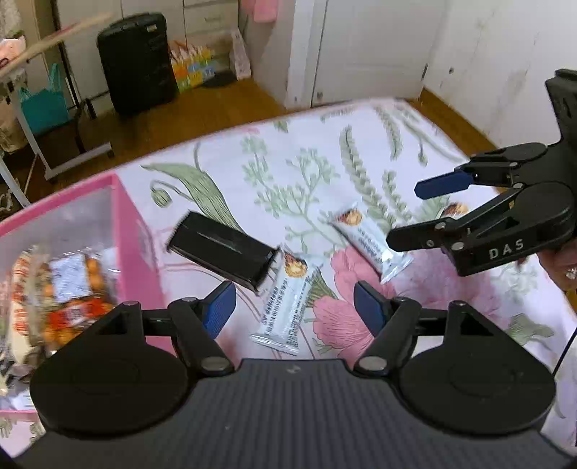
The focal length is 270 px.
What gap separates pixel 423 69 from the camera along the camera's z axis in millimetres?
1378

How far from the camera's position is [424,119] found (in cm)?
53.8

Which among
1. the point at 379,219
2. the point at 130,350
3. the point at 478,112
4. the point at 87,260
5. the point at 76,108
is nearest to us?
the point at 130,350

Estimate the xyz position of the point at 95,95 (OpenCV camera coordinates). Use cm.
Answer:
(-111.4, -72.2, 110.0)

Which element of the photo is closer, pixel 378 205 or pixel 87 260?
pixel 87 260

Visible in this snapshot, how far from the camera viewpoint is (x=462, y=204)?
325mm

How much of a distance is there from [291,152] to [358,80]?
1181 millimetres

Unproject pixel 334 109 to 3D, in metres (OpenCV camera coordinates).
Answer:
(0.087, -0.229, 0.505)

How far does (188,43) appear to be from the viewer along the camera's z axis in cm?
125.8

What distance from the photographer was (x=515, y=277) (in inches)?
11.44

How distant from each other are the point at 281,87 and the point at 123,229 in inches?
49.58

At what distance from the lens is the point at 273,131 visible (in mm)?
443

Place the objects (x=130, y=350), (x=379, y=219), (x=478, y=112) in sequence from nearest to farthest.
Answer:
(x=130, y=350)
(x=379, y=219)
(x=478, y=112)

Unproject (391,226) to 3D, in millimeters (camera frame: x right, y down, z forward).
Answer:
(126, 4, 326)

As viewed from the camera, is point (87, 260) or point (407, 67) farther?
point (407, 67)

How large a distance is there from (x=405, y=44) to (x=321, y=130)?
1.27 meters

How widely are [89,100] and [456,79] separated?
7.139 ft

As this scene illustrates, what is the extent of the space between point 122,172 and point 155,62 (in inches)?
43.05

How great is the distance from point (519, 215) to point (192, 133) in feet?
4.13

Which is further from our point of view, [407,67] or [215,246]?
[407,67]

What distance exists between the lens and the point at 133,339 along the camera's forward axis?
6.3 cm

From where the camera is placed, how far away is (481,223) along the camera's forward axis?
121 mm

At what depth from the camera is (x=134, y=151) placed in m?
1.04
